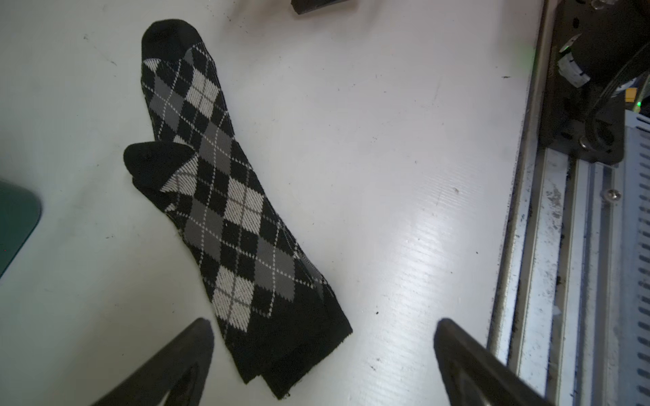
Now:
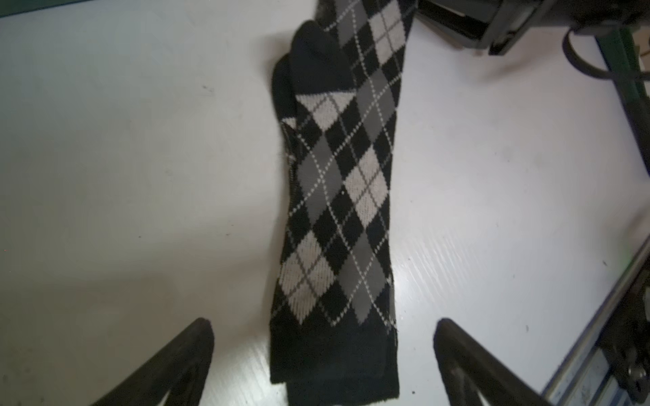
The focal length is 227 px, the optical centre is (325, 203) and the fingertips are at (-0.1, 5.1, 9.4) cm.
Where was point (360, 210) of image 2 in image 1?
[247, 225]
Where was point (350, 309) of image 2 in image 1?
[276, 297]
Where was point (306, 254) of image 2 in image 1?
[224, 283]
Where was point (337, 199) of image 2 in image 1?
[225, 232]
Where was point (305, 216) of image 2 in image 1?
[210, 259]
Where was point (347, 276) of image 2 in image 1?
[261, 276]
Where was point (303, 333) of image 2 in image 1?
[251, 336]
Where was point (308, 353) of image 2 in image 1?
[261, 347]
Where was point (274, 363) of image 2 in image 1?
[240, 369]
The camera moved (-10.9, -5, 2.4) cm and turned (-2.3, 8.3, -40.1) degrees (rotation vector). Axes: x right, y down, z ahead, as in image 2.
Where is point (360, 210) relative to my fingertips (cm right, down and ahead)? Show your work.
Same point in image 1: (247, 225)
Lens distortion: small
Without the rotation = (247, 225) rotated by (2.3, -8.3, 40.1) degrees = (218, 147)
Disparity in x = 218 - 360 = -142 px
Pixels from centre = 218 - 325 = -107 px
Depth = (focal length * move right - pixels from centre * move ahead) / disparity = (227 * (-10.9) - (-107) * 2.4) / (-142) = (-2474.3 - (-256.8)) / (-142) = -2217.5 / (-142) = 15.6 cm
Right of the camera = (x - centre x) * depth / focal length = (360 - 325) * 15.6 / 227 = 2.4 cm
Down from the camera = (y - centre y) * depth / focal length = (210 - 203) * 15.6 / 227 = 0.5 cm
Offset = (right, down, depth) - fingertips = (2.4, 0.5, 15.6) - (-0.1, 5.1, 9.4) = (2.5, -4.6, 6.2) cm
Between the fingers? no
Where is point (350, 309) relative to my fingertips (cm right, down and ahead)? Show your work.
Same point in image 1: (276, 297)
Lens distortion: small
Without the rotation = (276, 297) rotated by (2.3, -8.3, 40.1) degrees = (194, 225)
Disparity in x = 194 - 350 = -156 px
Pixels from centre = 194 - 325 = -131 px
Depth = (focal length * move right - pixels from centre * move ahead) / disparity = (227 * (-10.9) - (-131) * 2.4) / (-156) = (-2474.3 - (-314.4)) / (-156) = -2159.9 / (-156) = 13.8 cm
Right of the camera: about 1.5 cm
Down from the camera: about 6.1 cm
Offset = (right, down, depth) - fingertips = (1.5, 6.1, 13.8) - (-0.1, 5.1, 9.4) = (1.6, 1.0, 4.4) cm
Between the fingers? no
